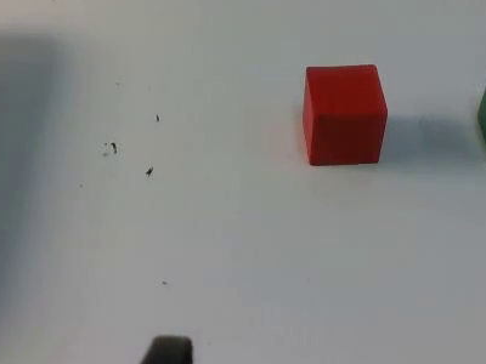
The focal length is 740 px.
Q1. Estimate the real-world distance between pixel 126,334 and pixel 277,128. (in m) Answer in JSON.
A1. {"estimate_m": 0.199}

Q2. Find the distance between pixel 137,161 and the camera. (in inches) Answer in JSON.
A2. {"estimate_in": 20.9}

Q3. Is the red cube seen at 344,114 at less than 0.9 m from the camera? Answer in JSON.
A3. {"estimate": true}

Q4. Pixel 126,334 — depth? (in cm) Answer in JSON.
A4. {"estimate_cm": 43.7}

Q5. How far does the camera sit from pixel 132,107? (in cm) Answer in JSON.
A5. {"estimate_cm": 56.9}

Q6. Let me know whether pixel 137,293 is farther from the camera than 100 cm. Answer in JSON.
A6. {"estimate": false}

